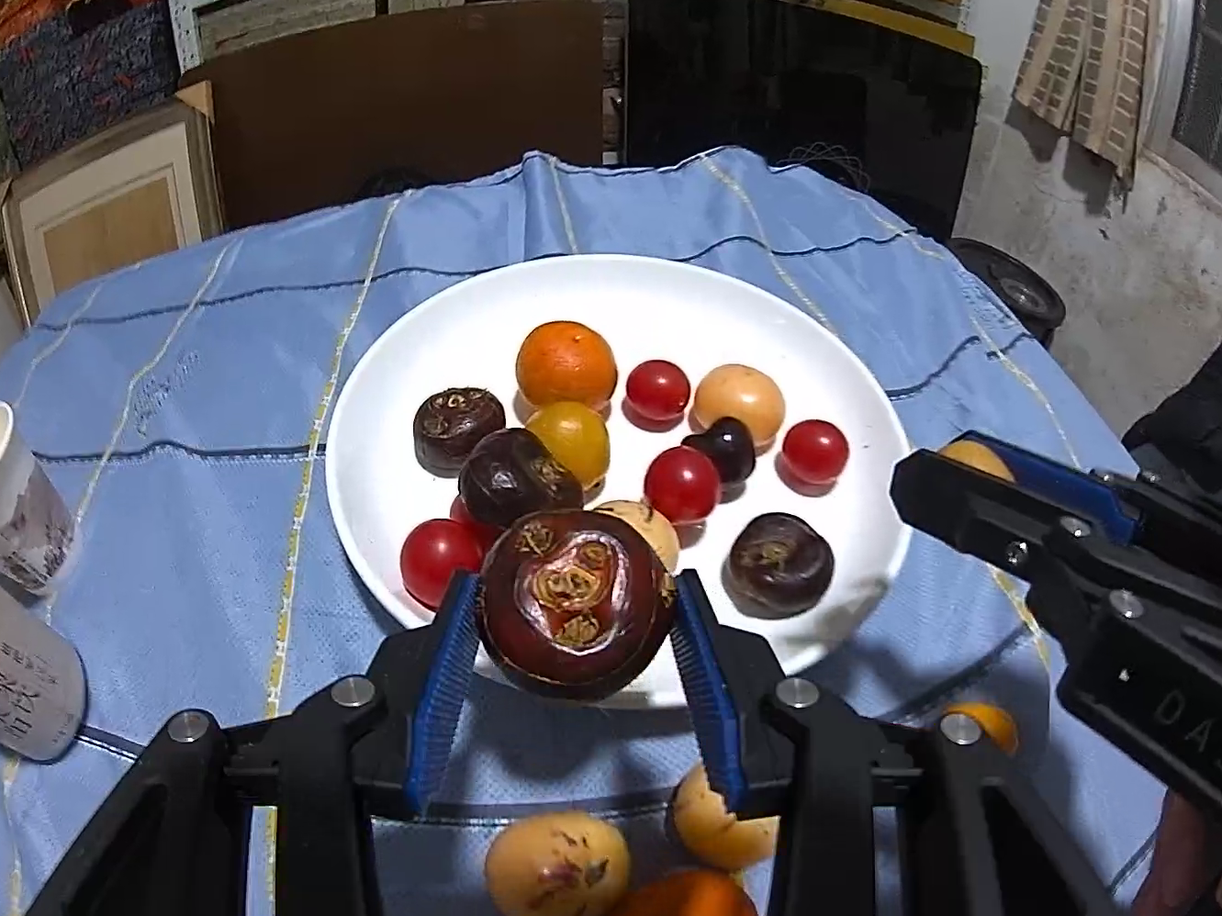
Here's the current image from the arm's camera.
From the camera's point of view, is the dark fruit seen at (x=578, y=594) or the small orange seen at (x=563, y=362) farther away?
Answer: the small orange
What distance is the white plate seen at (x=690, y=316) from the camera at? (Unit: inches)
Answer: 12.4 in
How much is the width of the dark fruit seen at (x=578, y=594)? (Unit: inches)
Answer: 1.5 in
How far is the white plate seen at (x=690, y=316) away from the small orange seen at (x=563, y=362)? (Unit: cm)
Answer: 10.9 cm
